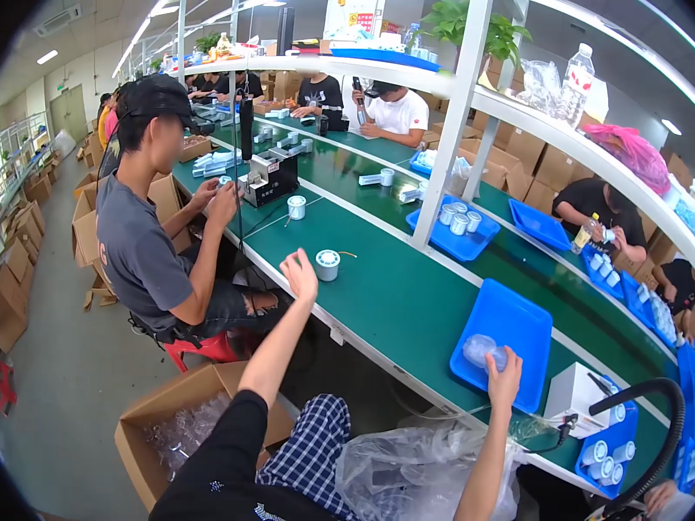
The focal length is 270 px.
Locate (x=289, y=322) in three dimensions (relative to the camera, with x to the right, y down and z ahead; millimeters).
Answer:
(-105, 113, 470)

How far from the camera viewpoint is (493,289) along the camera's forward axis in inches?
26.49

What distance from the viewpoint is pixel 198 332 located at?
2.475 feet

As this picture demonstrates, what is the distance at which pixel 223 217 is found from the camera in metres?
0.672

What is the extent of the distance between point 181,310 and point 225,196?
1.080 ft

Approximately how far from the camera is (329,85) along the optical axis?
1.866m

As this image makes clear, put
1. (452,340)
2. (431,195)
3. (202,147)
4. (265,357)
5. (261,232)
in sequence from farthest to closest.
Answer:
(202,147), (261,232), (431,195), (452,340), (265,357)

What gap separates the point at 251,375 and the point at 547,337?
0.711 m

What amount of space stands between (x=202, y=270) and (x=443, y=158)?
66.7cm

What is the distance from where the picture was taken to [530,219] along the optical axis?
963mm

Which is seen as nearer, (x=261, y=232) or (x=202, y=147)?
(x=261, y=232)

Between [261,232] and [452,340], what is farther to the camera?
[261,232]

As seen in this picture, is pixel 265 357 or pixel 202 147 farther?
pixel 202 147

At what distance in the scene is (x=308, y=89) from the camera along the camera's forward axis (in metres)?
1.970

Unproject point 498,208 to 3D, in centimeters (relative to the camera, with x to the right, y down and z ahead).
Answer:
(68.3, -23.9, 106.3)

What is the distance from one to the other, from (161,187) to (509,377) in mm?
1210

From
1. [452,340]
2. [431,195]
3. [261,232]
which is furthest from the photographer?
[261,232]

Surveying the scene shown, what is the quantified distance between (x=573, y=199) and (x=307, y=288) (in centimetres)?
144.8

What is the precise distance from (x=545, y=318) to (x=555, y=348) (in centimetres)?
10.1

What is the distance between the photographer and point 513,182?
124.7cm

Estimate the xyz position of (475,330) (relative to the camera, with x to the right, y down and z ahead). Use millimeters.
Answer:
(299, 165, 564)

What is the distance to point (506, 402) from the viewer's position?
399 mm

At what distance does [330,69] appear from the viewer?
2.331 feet
